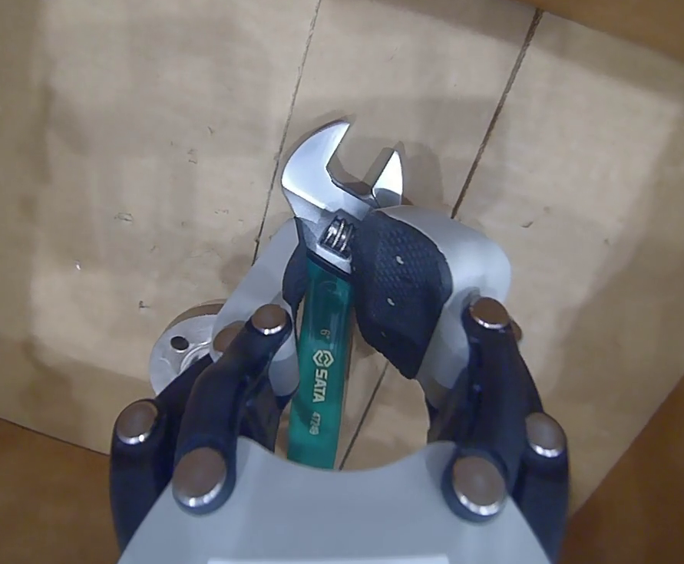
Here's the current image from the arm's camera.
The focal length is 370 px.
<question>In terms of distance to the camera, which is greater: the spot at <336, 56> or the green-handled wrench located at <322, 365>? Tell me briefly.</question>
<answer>The green-handled wrench located at <322, 365> sits farther back.</answer>
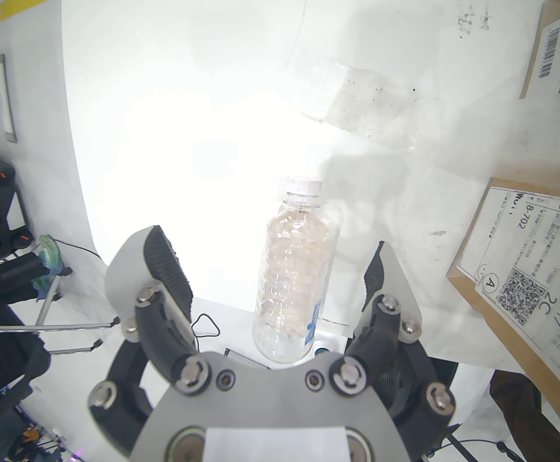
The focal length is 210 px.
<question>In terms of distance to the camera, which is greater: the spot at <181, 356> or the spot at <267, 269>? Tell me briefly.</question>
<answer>The spot at <267, 269> sits farther back.</answer>
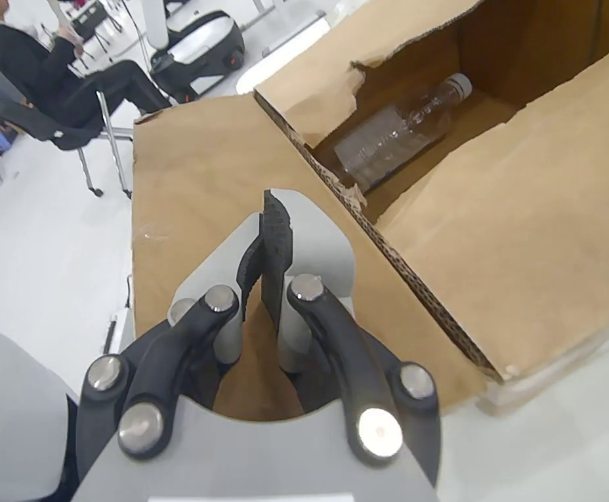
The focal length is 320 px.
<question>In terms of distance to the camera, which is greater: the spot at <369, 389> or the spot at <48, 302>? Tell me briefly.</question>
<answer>The spot at <48, 302> sits farther back.</answer>
